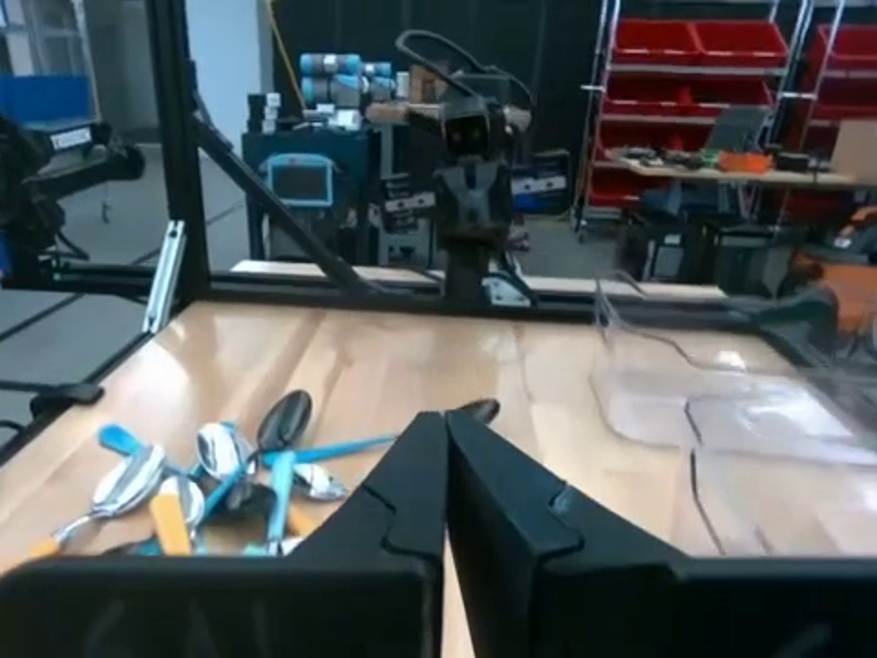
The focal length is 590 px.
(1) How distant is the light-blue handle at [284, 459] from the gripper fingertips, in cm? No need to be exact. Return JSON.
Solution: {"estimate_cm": 35}
